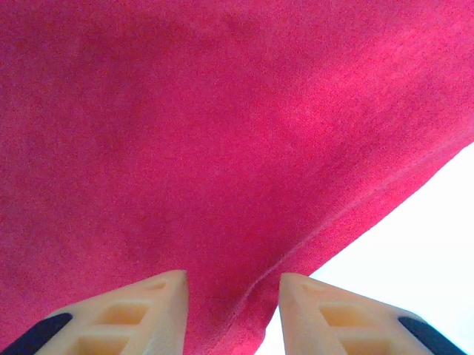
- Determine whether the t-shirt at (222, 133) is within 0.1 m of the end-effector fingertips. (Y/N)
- Y
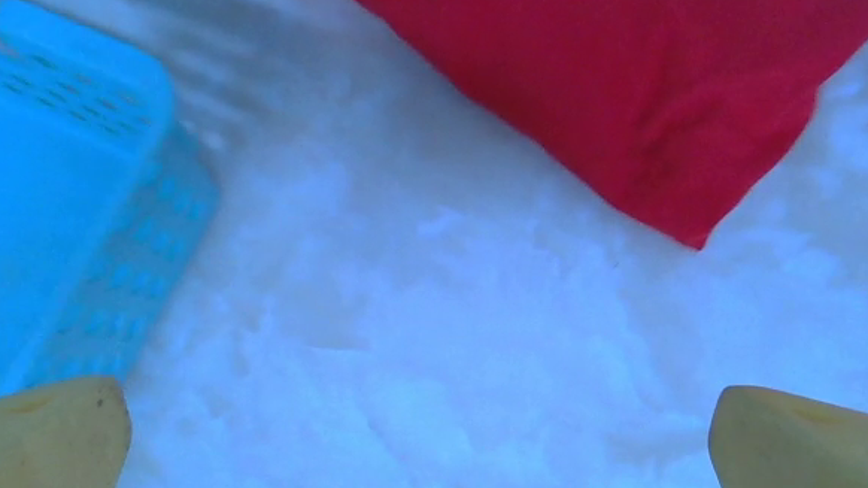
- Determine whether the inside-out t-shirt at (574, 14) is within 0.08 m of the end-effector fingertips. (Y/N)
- N
